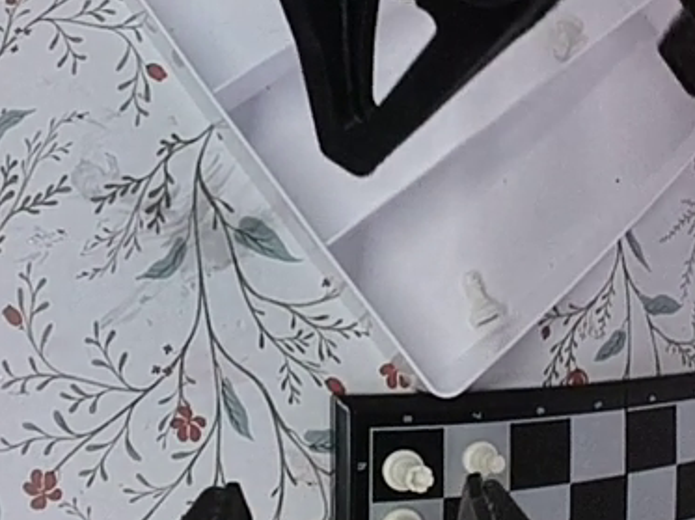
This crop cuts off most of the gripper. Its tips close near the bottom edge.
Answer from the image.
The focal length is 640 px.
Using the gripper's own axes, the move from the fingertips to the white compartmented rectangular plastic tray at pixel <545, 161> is 4.1 in to the right, 1.4 in down and 9.0 in forward.
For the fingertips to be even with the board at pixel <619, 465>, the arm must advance 4.7 in.
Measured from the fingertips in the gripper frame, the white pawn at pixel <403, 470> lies 1.0 in to the right, 4.8 in down and 4.2 in forward.
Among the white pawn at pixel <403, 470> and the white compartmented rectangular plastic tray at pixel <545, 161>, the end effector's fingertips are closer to the white pawn.
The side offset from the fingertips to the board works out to 5.2 in to the right.
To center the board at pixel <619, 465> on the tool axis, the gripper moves 5.2 in to the right and 5.8 in down.
